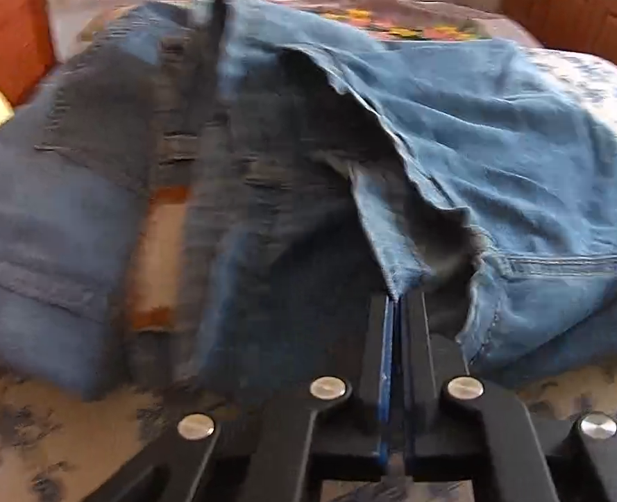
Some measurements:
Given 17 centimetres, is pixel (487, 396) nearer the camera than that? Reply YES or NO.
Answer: YES.
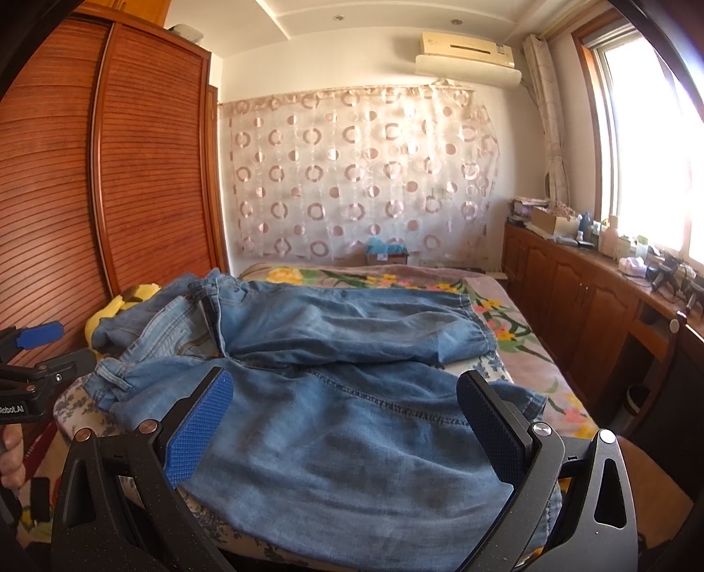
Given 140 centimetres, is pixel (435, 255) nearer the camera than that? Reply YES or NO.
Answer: NO.
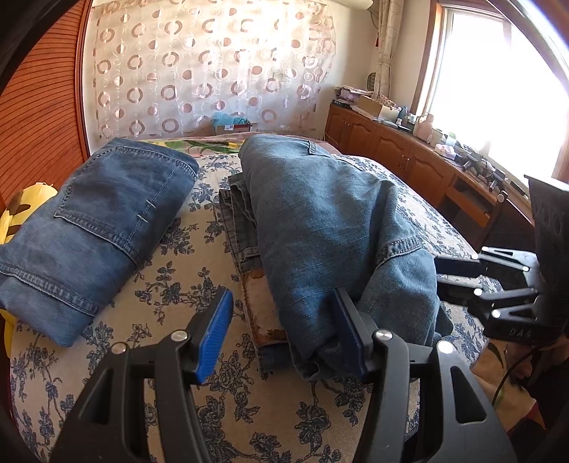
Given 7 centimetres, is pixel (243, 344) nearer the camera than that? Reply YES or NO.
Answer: NO.
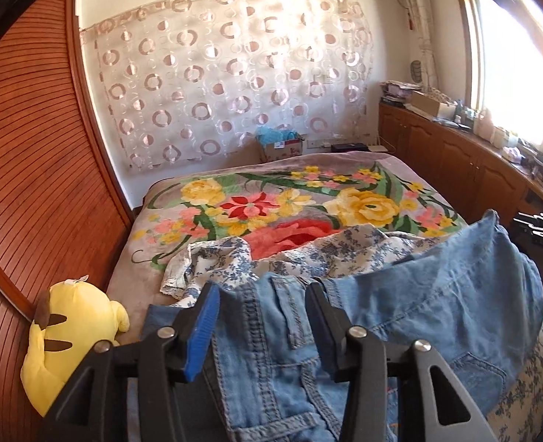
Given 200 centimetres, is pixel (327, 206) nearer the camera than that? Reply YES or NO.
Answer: YES.
